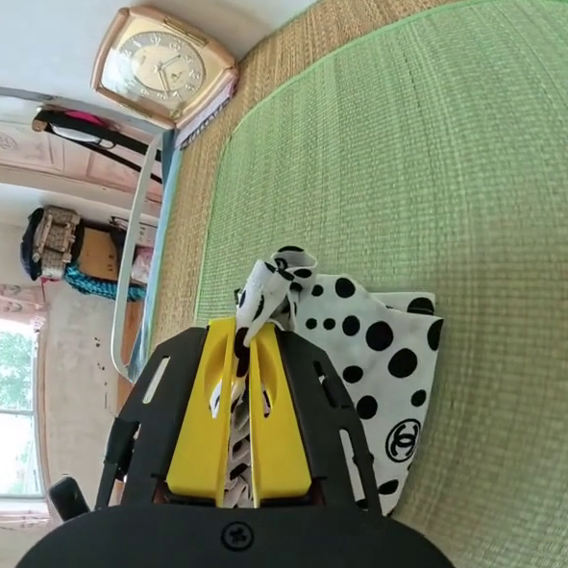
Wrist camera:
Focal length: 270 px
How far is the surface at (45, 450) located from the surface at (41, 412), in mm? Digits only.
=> 368
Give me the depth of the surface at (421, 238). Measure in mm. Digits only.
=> 195
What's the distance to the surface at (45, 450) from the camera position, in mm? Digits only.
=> 1328
